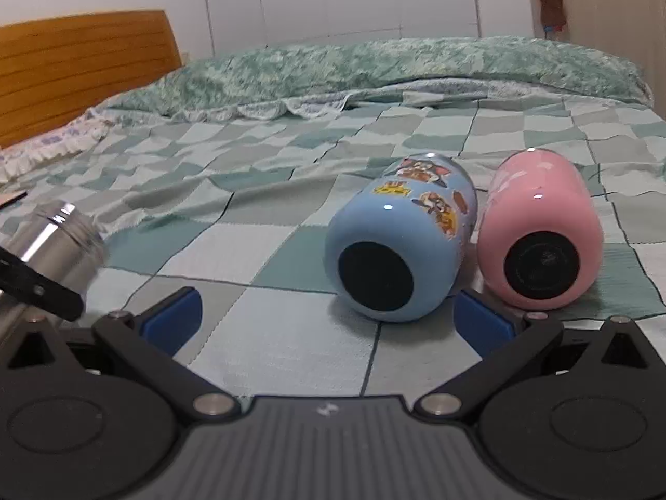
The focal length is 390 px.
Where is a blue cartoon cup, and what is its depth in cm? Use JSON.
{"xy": [401, 240], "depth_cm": 20.2}
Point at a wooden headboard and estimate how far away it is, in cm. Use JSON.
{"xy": [42, 74], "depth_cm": 127.9}
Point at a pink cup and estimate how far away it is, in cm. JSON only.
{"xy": [538, 230], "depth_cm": 19.4}
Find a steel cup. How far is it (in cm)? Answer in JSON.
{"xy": [60, 248], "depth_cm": 19.5}
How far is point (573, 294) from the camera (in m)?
0.196
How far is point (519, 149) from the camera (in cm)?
53.1
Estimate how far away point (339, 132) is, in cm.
71.2
